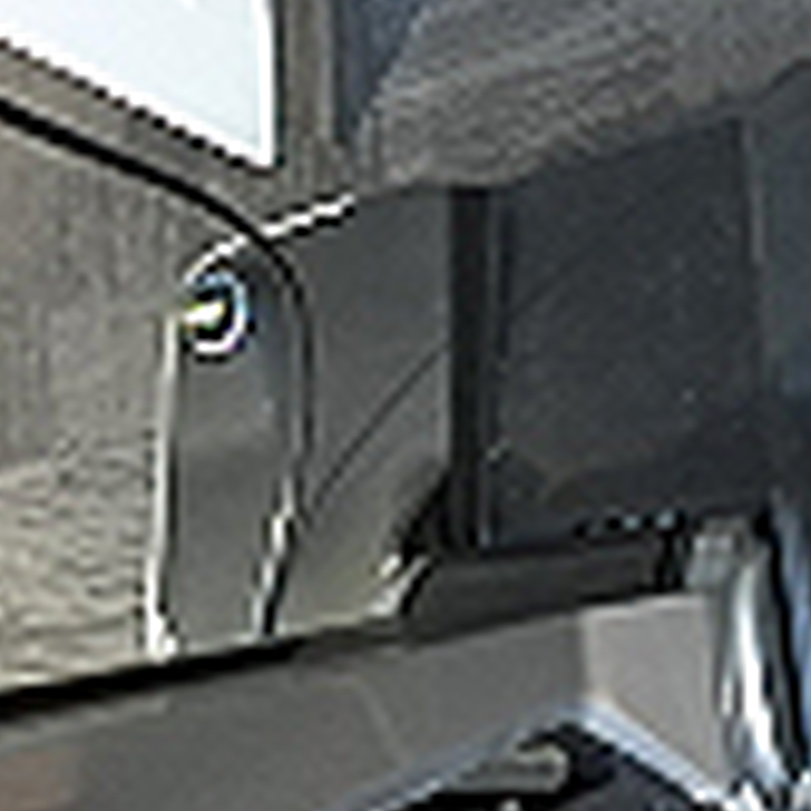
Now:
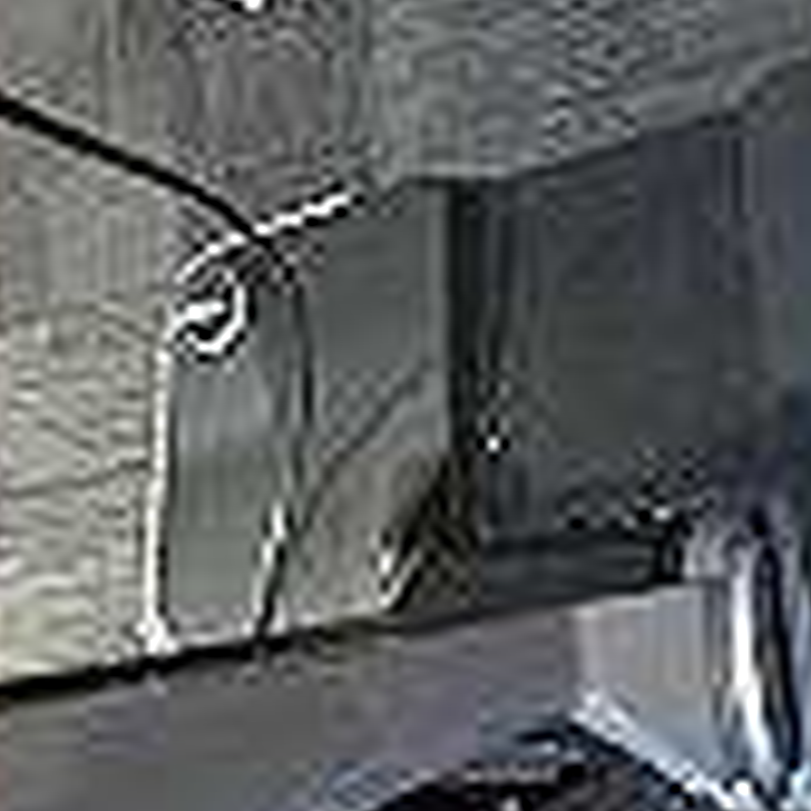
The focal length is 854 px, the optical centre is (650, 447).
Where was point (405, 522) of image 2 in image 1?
[405, 532]
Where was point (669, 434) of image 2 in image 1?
[673, 436]
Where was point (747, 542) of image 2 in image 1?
[753, 544]
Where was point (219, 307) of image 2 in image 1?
[220, 308]
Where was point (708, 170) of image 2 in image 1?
[710, 172]
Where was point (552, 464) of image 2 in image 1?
[555, 465]
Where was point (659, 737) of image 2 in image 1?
[669, 747]
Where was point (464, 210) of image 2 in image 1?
[466, 209]
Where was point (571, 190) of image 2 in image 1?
[574, 191]
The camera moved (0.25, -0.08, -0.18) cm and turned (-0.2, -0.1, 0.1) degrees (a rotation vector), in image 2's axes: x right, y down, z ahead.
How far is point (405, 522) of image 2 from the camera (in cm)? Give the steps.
Same point in image 1: (405, 532)
Lens distortion: small
With the camera's turn undone = (405, 532) rotated by (0.2, 0.1, -0.1) degrees = (407, 529)
Disparity in y = 529 - 522 = 7 px, too small to triangulate
Estimated depth ≈ 47.9 cm
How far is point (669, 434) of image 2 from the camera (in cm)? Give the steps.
Same point in image 1: (673, 436)
Lens distortion: small
With the camera's turn undone = (673, 436) rotated by (0.2, 0.1, -0.1) degrees = (674, 433)
Disparity in x = 674 - 669 = 5 px, too small to triangulate
Estimated depth ≈ 46.9 cm
